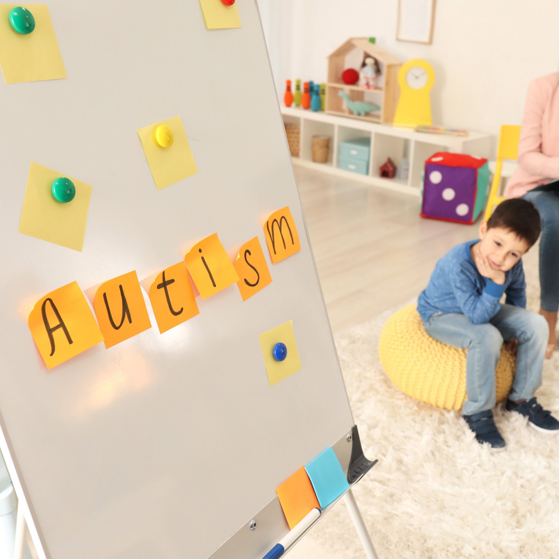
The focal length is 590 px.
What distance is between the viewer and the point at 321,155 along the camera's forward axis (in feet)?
14.5

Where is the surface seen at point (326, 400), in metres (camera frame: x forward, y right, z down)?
(0.87, 0.07, 0.18)

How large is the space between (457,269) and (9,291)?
1.34 meters

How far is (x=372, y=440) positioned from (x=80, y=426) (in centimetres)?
118

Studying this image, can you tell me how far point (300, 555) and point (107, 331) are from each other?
0.93m

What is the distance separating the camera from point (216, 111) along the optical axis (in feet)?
2.36

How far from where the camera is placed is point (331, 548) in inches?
52.2

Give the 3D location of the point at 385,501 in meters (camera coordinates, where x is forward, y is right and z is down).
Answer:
(1.44, 0.26, 0.54)

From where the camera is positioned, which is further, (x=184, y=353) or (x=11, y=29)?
(x=184, y=353)

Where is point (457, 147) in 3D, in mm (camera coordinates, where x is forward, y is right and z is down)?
(3488, 1050, -779)

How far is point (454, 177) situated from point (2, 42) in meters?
3.05

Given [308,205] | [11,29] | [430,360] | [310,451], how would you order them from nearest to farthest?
1. [11,29]
2. [310,451]
3. [430,360]
4. [308,205]

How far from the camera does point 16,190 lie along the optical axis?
1.77 feet

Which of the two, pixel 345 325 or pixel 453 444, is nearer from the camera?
pixel 453 444

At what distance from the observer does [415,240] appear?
310 cm

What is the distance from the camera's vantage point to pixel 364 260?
285cm

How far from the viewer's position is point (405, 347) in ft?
5.73

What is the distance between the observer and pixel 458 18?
358 cm

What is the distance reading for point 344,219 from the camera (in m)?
3.40

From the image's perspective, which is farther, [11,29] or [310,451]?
[310,451]

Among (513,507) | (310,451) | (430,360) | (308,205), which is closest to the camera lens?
(310,451)

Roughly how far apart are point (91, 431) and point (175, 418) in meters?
0.10

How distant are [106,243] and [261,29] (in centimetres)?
37
